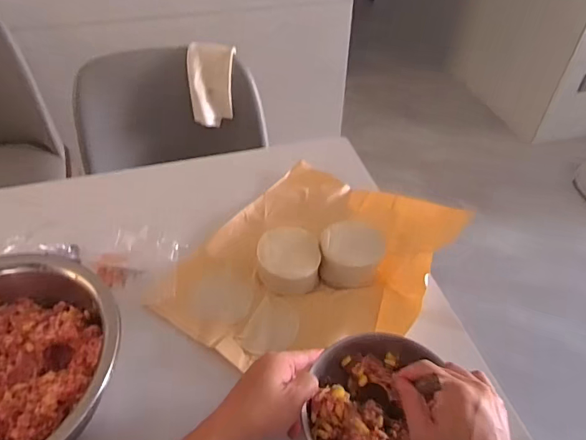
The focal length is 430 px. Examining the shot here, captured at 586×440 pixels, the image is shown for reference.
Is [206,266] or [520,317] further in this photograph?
[520,317]

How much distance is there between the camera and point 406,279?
23.27 inches

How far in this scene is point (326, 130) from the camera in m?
1.72

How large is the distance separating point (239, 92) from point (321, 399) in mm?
731

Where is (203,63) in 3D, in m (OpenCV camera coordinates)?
(-0.189, -0.330, 0.929)

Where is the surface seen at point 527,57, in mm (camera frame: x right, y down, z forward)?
(1082, -750, 1994)

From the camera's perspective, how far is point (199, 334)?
0.56 metres

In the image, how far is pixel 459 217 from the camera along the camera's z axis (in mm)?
592

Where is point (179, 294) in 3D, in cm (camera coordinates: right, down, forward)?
(-15.7, 10.3, 60.4)

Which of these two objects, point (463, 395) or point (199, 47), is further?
point (199, 47)

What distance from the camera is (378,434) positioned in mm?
419

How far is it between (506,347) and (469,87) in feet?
4.91

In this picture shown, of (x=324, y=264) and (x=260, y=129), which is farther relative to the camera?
(x=260, y=129)

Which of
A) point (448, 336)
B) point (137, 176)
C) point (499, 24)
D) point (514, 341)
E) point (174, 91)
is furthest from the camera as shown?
point (499, 24)

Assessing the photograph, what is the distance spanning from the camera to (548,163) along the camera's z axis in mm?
2178

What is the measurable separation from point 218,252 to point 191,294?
8.5 centimetres

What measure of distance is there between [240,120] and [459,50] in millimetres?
2068

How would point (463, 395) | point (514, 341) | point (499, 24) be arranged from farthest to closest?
1. point (499, 24)
2. point (514, 341)
3. point (463, 395)

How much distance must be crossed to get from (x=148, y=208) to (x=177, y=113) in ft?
0.84

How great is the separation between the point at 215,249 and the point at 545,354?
4.773ft

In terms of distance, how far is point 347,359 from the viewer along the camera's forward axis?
0.50 meters

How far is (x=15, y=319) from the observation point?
0.53 metres

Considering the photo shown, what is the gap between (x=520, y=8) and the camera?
6.858ft
